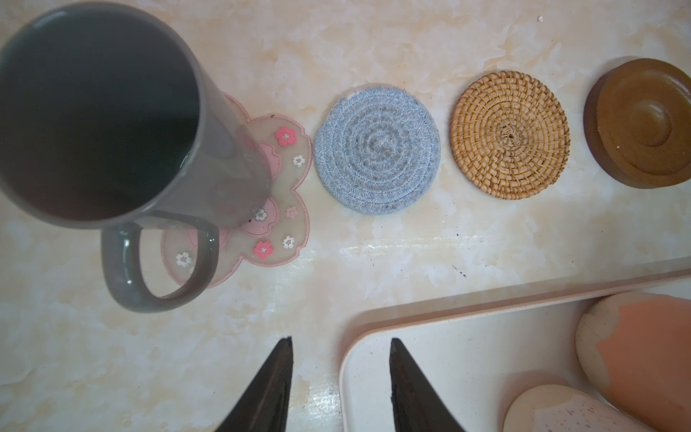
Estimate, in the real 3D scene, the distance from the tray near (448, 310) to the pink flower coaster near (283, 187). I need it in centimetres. 17.0 centimetres.
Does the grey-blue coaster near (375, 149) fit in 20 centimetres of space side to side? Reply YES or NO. YES.
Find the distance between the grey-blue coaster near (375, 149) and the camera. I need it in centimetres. 20.5 centimetres.
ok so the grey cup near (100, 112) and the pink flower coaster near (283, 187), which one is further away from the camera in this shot The pink flower coaster.
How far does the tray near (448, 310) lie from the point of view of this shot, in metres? 0.202 metres.
